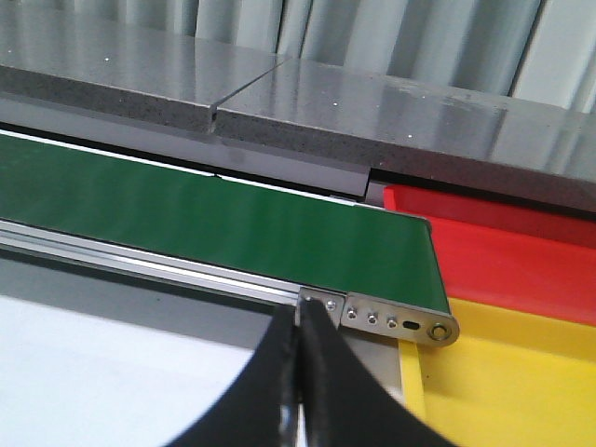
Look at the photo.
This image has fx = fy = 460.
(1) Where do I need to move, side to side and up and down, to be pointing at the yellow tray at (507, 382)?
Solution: 16.4 centimetres right, then 18.3 centimetres down
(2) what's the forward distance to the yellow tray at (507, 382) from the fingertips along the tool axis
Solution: Approximately 19.9 centimetres
